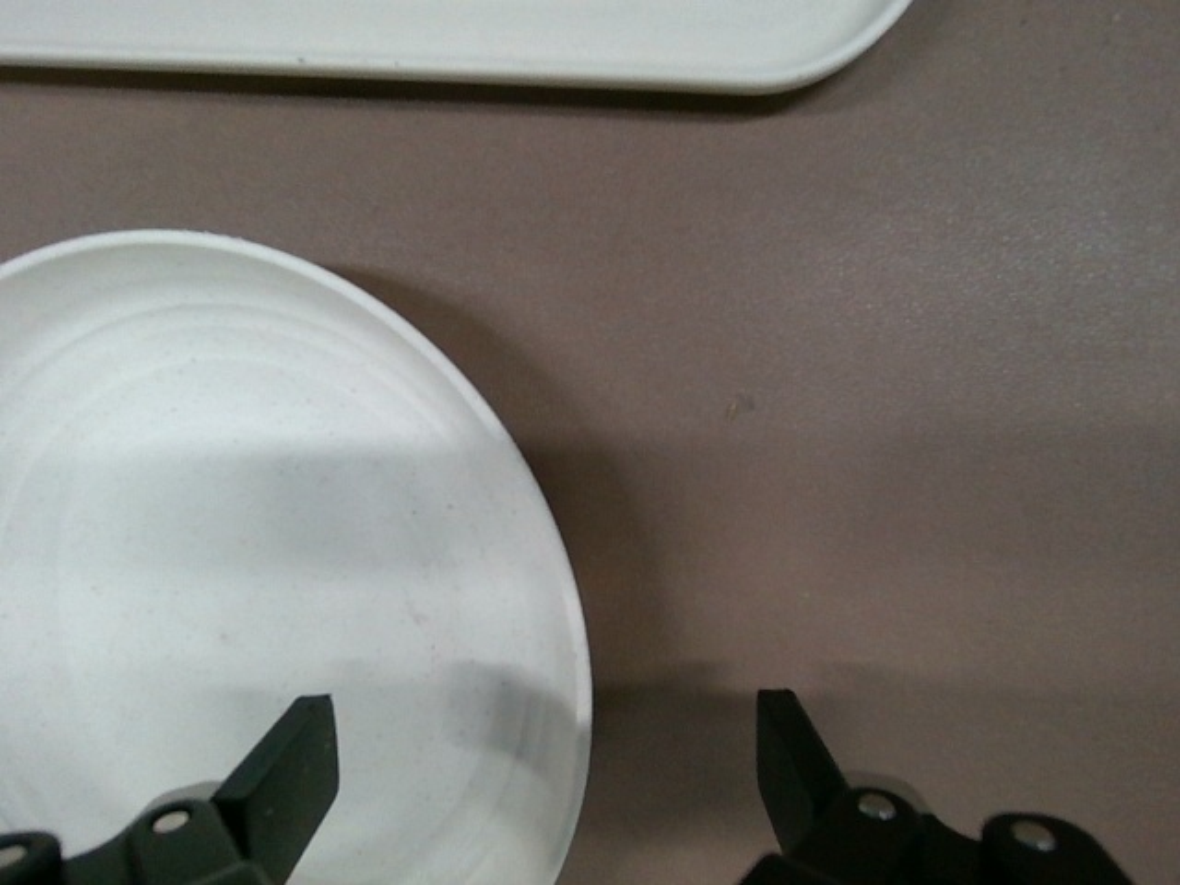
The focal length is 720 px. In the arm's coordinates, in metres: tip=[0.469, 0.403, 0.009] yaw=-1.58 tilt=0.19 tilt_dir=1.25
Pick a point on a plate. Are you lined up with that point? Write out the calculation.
Plate: pixel (268, 506)
Spot straight below the gripper: (547, 705)
Gap right in the picture ≈ -0.072 m
Gap up in the picture ≈ 0.045 m
Picture right, in the arm's axes = (cos(yaw), sin(yaw)) = (cos(-1.58), sin(-1.58)) = (-0.009, -1.000)
Picture up, in the arm's axes = (-sin(yaw), cos(yaw)) = (1.000, -0.009)
Move = gap right × picture right + gap up × picture up = -0.072 × (-0.009, -1.000) + 0.045 × (1.000, -0.009) = (0.046, 0.072) m
Goal = tip + move = (0.469, 0.403) + (0.046, 0.072) = (0.515, 0.475) m
Distance to move = √(0.046² + 0.072²) = 0.085 m
Lined up (within 0.02 m)? 0.085 ≥ 0.02, so no
